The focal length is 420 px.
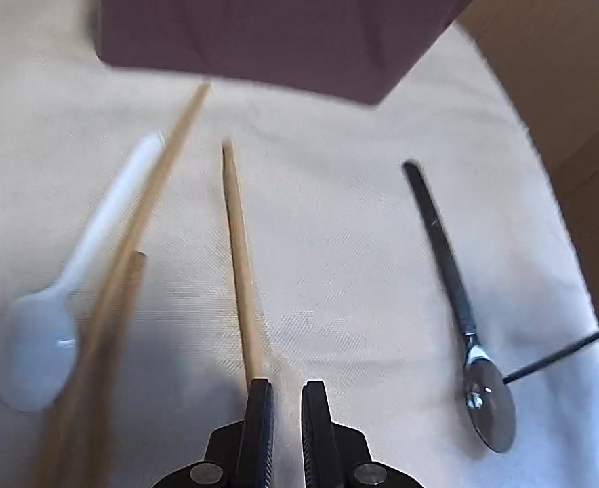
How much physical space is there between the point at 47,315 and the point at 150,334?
4.1 centimetres

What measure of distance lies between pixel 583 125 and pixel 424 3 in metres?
0.62

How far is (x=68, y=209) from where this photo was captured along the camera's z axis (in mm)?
156

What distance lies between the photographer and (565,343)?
8.73 inches

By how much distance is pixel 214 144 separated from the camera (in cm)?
19.7

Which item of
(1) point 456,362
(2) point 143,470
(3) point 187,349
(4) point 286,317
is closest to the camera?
(2) point 143,470

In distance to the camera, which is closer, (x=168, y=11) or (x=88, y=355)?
(x=88, y=355)

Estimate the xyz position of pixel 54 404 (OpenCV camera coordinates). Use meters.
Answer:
(-0.087, 0.055, 0.121)

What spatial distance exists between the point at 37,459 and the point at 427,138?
27.3 cm

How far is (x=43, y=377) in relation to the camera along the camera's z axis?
122 mm

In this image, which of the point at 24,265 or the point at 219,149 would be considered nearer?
the point at 24,265

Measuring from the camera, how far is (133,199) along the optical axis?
0.17 m

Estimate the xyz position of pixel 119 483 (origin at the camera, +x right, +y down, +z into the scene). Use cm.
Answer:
(-6.3, 8.2, 11.8)

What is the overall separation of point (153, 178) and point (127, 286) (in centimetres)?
5.2

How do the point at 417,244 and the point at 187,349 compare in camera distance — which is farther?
the point at 417,244

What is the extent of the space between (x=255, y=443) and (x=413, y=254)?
0.486ft

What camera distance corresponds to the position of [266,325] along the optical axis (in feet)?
0.54

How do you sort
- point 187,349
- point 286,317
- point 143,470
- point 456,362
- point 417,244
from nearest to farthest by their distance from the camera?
point 143,470 < point 187,349 < point 286,317 < point 456,362 < point 417,244

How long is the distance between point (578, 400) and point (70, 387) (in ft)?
0.91

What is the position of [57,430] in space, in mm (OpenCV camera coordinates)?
(-85, 64, 118)

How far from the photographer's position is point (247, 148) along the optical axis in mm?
203

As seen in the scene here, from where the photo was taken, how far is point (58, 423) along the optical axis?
0.12 meters

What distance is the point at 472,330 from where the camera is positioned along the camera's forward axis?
0.20 m
